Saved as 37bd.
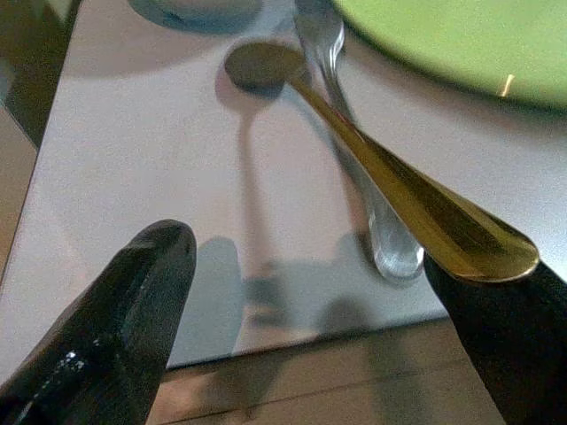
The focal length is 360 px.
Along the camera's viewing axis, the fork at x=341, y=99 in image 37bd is 151 mm out.
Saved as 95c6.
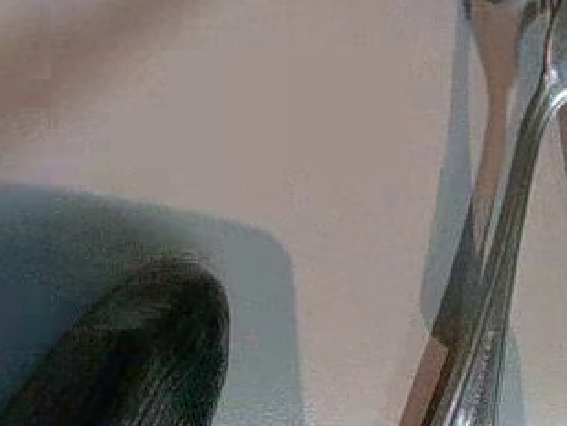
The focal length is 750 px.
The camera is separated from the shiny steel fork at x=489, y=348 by 135 mm.
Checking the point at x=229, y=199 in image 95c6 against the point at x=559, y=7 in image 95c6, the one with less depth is the point at x=229, y=199 in image 95c6.
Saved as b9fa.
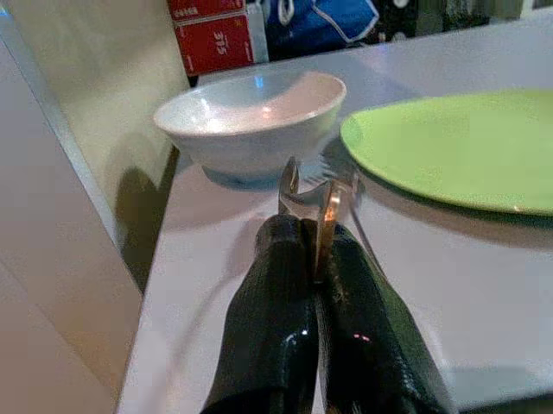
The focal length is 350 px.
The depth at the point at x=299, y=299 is 64 mm.
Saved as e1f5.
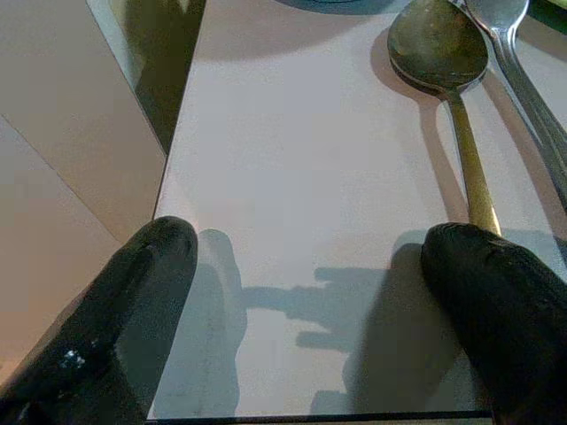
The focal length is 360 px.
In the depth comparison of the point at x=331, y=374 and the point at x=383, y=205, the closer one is the point at x=331, y=374.
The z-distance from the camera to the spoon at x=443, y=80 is 127 mm.
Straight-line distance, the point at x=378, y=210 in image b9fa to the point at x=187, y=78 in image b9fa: 604 mm.
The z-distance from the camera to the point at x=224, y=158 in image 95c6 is 117 mm.
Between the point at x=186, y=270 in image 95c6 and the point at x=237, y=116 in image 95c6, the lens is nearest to the point at x=186, y=270 in image 95c6.
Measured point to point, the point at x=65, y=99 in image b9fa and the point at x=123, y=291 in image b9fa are 149 mm apart.
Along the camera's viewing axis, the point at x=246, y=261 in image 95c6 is 113 mm out.
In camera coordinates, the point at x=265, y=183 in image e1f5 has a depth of 120 mm.
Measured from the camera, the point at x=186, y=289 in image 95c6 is 90 mm away.
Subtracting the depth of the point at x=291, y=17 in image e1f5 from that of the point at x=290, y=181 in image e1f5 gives -43 mm.
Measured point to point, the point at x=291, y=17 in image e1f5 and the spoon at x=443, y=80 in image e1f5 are 76 mm apart.
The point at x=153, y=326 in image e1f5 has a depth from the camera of 72 mm.
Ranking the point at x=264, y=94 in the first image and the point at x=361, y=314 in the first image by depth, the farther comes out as the point at x=264, y=94 in the first image.
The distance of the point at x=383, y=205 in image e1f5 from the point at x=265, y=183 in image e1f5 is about 39 mm.
